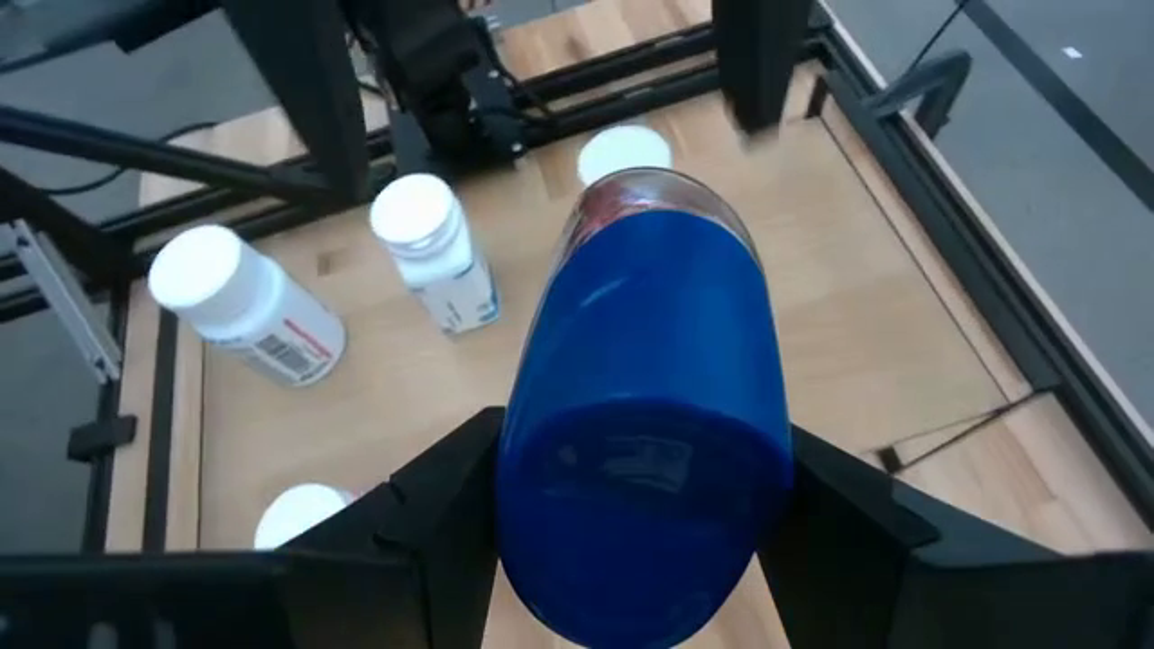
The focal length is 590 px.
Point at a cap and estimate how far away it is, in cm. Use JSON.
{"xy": [626, 146], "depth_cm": 28.6}
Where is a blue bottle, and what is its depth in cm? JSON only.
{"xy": [646, 457], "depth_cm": 7.3}
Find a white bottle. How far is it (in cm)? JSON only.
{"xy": [219, 282], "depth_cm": 25.9}
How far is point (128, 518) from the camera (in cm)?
47.6
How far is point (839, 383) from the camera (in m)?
0.289
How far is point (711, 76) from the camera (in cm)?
56.3
